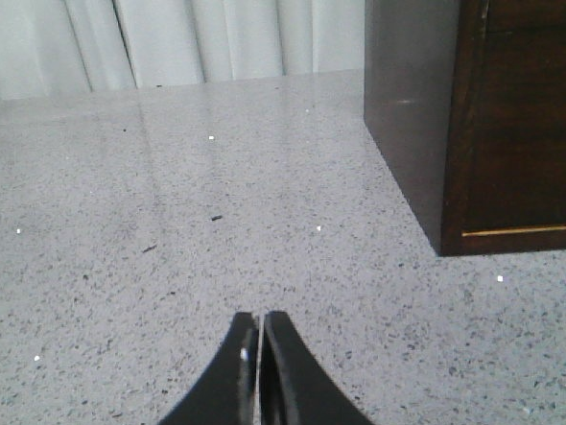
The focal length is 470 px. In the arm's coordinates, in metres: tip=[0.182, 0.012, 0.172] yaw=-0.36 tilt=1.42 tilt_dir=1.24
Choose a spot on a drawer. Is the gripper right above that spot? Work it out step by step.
Drawer: at (501, 18)
Going straight down, the gripper lands: below the picture
Gap right in the picture ≈ 0.111 m
Gap up in the picture ≈ 0.135 m
Picture right, in the arm's axes = (cos(yaw), sin(yaw)) = (cos(-0.36), sin(-0.36)) = (0.936, -0.352)
Picture up, in the arm's axes = (-sin(yaw), cos(yaw)) = (0.352, 0.936)
Move = gap right × picture right + gap up × picture up = 0.111 × (0.936, -0.352) + 0.135 × (0.352, 0.936) = (0.151, 0.087) m
Target = tip + move = (0.182, 0.012) + (0.151, 0.087) = (0.333, 0.099) m
Distance to move = √(0.151² + 0.087²) = 0.174 m
Lined up (within 0.02 m)? 0.174 ≥ 0.02, so no
